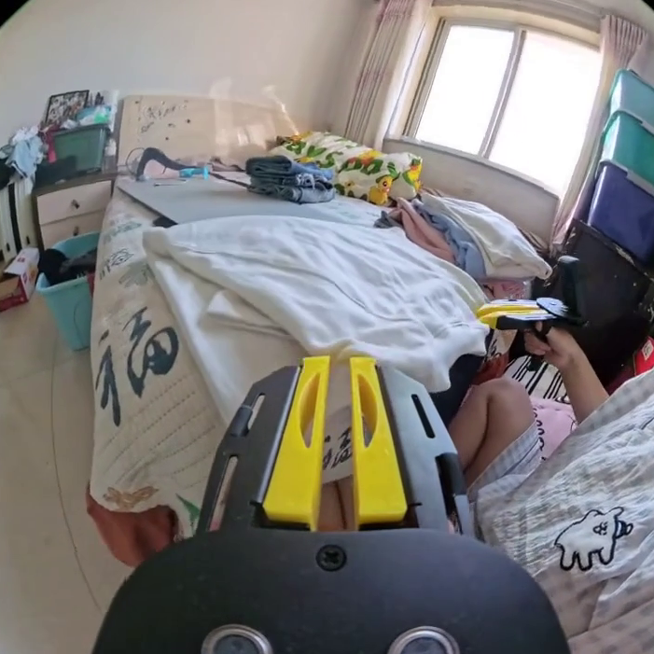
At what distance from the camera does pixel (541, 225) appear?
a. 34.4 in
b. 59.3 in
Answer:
b
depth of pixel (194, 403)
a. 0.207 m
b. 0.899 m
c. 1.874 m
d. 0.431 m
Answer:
a
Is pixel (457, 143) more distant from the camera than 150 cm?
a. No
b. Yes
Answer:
b
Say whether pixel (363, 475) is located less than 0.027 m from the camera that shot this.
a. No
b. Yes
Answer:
a
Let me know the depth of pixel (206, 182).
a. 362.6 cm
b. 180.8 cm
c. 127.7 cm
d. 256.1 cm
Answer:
c
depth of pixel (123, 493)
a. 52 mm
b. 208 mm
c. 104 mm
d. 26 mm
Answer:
b
